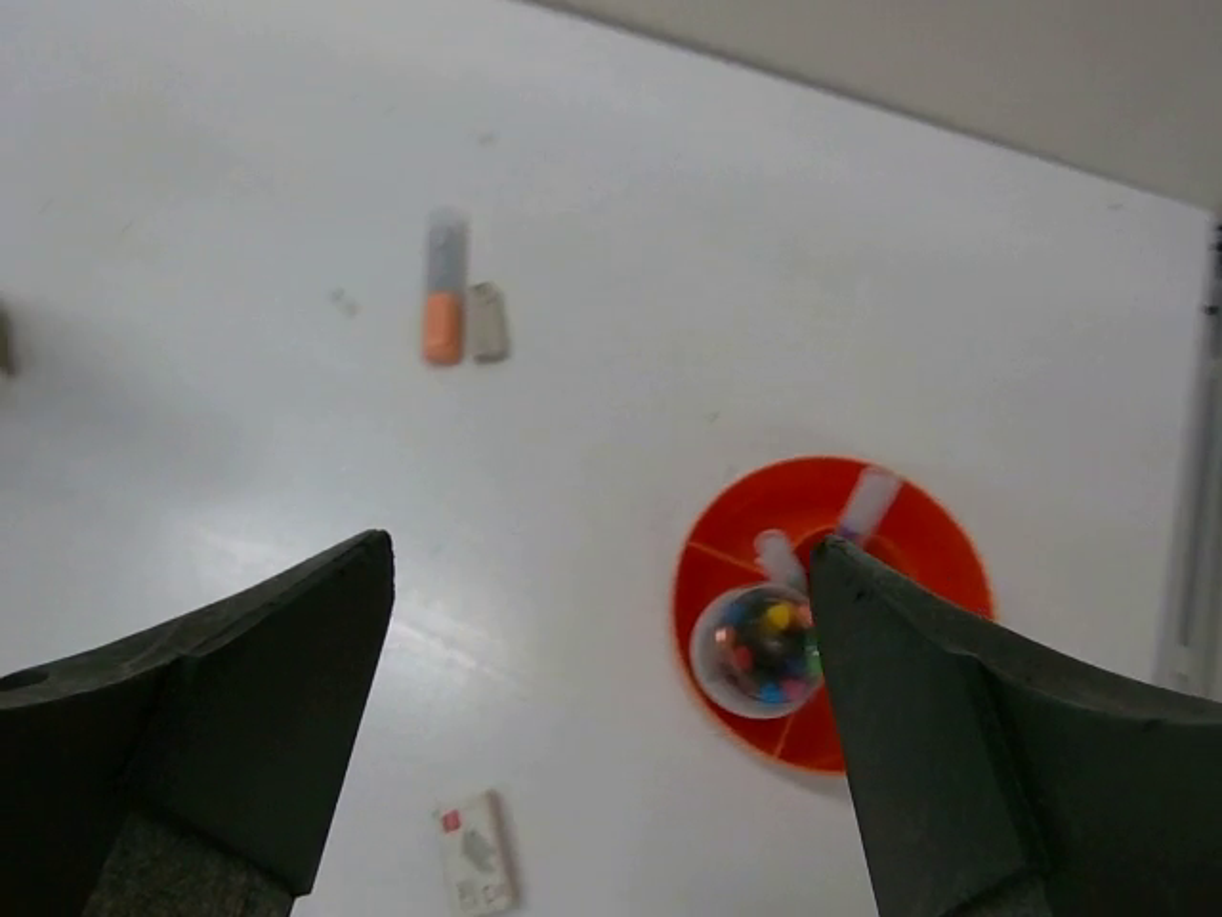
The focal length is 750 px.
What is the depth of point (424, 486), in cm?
46.0
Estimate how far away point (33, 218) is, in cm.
52.9
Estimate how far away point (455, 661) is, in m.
0.423
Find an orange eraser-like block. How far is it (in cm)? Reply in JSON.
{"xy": [443, 306], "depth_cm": 48.8}
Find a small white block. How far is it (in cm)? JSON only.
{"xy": [478, 860], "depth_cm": 37.3}
